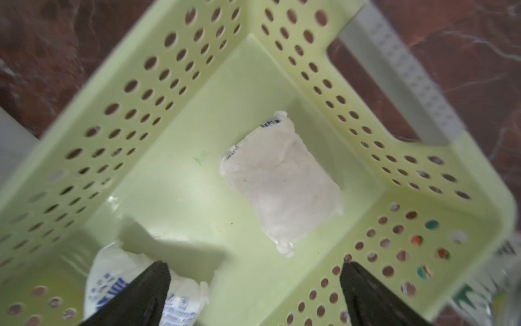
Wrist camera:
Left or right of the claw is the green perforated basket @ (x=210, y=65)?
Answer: left
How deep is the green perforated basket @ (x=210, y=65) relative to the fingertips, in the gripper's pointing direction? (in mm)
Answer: approx. 96 millimetres
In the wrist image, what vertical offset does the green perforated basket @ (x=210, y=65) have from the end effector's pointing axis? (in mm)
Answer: 89 millimetres up
